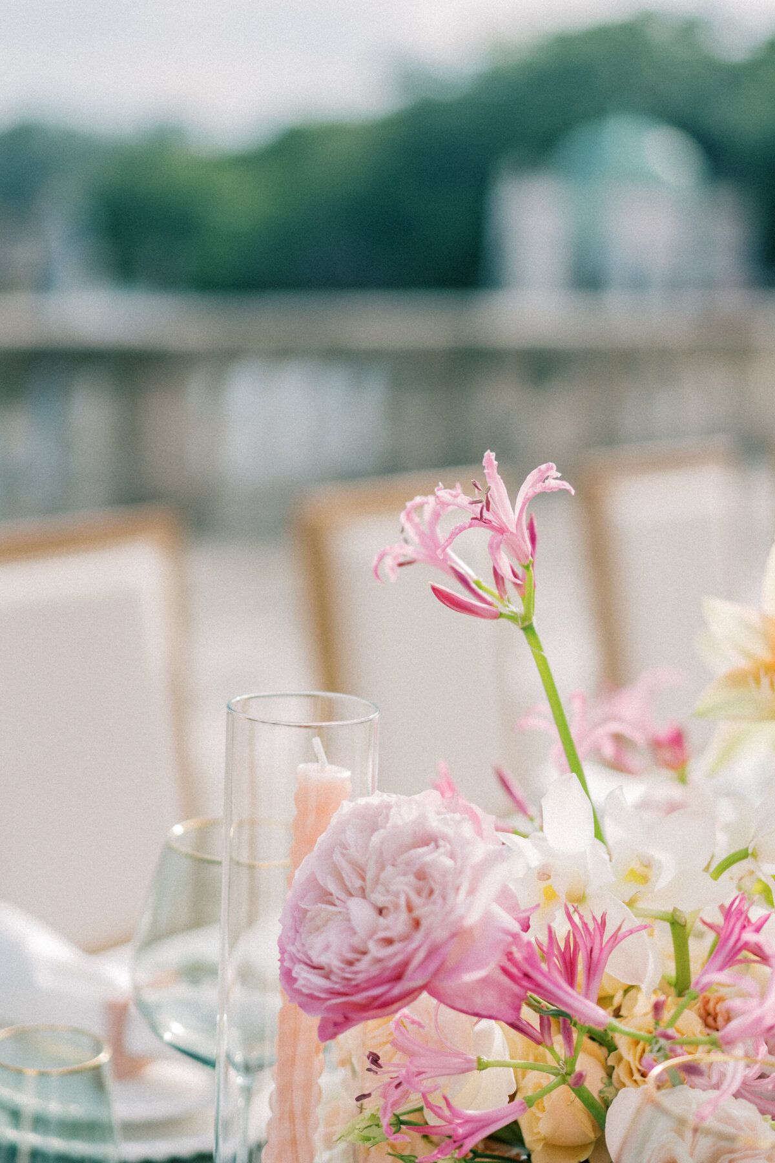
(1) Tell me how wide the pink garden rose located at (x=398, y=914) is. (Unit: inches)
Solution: Probably around 3.5 in.
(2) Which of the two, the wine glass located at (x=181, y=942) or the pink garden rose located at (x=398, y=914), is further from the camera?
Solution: the wine glass
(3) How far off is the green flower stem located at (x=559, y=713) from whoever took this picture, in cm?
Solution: 70.6 cm, roughly.
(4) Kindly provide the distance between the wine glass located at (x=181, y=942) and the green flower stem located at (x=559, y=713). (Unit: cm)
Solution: I get 25.1 cm.
